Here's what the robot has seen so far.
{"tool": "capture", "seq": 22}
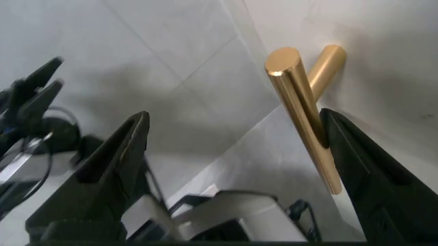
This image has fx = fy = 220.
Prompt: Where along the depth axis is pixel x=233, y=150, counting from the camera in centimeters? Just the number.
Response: 110.9

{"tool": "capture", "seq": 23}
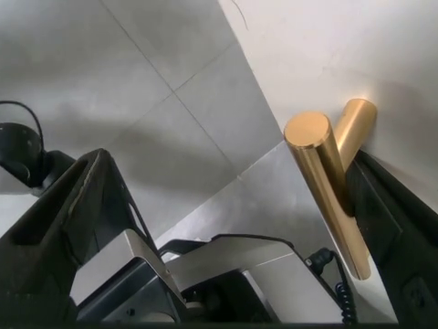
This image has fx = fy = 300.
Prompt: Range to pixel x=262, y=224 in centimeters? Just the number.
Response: 103.7

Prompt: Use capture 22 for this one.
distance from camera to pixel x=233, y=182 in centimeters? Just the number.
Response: 105.2

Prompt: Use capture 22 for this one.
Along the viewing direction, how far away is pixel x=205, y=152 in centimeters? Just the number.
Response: 103.1

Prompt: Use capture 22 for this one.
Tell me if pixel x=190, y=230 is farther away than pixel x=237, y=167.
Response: no

